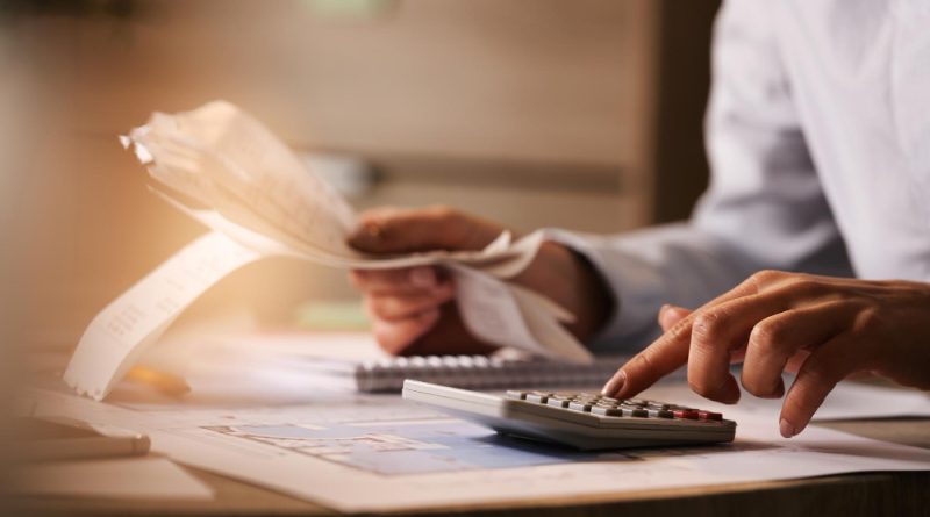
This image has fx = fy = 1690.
Operator: Could you estimate how far the spiral notebook near (466,372) is from the camera?
Robot: approx. 99.2 centimeters
Operator: Camera-wise, the pencil near (159,381) or the calculator near (578,416), which is closer?
Robot: the calculator
Operator: How far is the surface at (643,419) from me, looking through this camera?
Robot: approx. 75.8 centimeters
